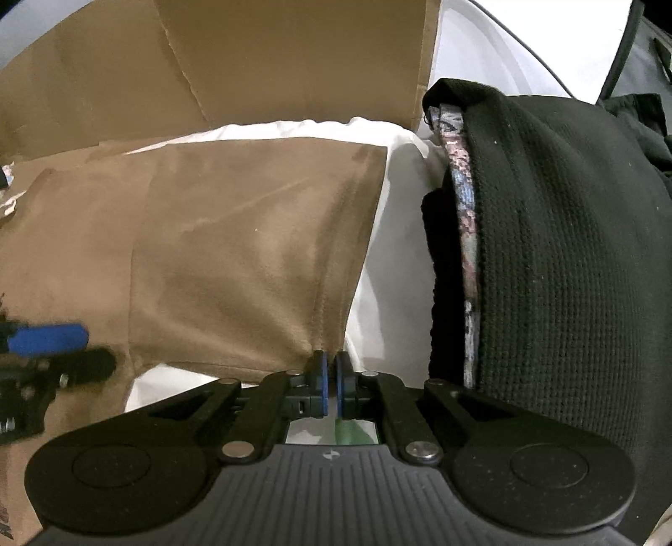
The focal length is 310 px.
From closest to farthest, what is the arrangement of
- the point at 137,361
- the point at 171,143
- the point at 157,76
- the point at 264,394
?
1. the point at 264,394
2. the point at 137,361
3. the point at 157,76
4. the point at 171,143

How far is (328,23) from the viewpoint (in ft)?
0.553

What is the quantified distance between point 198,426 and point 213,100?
291 millimetres

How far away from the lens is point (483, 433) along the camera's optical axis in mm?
61

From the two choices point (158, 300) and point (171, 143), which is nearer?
point (158, 300)

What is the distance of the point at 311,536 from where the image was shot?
0.038m

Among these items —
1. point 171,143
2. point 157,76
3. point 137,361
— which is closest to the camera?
point 137,361

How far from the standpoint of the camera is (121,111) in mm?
250

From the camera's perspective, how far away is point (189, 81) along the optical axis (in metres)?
0.220

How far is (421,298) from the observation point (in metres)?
0.163

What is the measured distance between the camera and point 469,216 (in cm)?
11.3

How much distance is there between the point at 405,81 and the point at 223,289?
217 mm

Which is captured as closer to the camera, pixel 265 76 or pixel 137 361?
pixel 137 361

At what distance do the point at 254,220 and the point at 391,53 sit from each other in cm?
17.0

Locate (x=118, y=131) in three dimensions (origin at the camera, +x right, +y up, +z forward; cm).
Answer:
(-27.2, 19.5, 27.5)

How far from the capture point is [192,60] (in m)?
0.199

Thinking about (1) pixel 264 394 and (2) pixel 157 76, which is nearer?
(1) pixel 264 394

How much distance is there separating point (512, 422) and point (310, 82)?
0.276 meters

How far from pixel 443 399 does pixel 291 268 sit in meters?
0.126

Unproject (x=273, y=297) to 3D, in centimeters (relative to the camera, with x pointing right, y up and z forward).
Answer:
(-3.7, -0.5, 17.5)

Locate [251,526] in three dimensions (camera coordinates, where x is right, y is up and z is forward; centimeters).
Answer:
(-1.4, -3.9, 3.9)

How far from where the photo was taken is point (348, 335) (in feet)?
0.526
